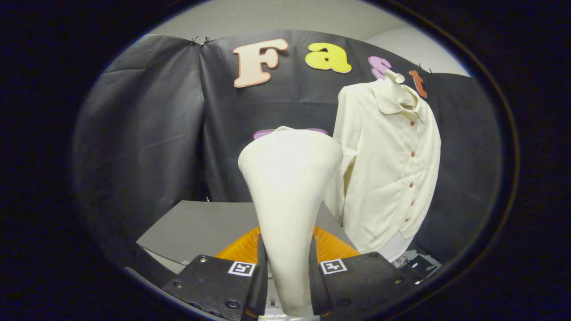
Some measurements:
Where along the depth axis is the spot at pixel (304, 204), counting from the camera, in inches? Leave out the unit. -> 4.0
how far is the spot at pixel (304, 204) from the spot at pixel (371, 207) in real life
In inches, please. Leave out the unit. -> 11.5
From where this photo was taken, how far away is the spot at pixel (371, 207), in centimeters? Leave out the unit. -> 30.6
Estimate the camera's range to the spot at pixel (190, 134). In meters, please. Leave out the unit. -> 0.462
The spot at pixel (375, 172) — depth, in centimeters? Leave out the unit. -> 29.0
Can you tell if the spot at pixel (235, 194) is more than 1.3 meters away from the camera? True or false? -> False.
